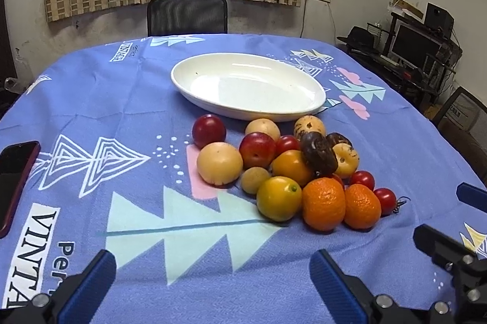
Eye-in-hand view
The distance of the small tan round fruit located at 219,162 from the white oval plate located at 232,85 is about 22.5cm.
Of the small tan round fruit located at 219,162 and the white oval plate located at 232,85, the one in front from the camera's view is the small tan round fruit.
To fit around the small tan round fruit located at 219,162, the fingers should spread 4.5cm.
